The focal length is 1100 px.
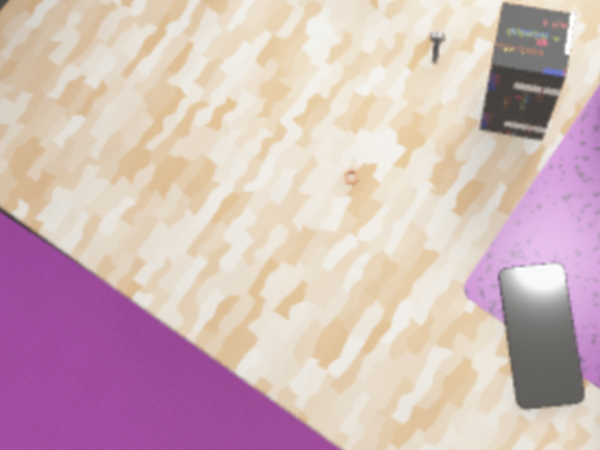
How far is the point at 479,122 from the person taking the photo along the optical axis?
1234mm

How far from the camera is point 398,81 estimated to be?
1.25 meters

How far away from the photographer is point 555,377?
115.3 cm

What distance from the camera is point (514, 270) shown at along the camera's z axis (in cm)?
118.2

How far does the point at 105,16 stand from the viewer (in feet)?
4.29

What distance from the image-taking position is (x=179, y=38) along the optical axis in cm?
129.3

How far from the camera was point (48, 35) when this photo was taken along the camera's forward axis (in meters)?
1.31
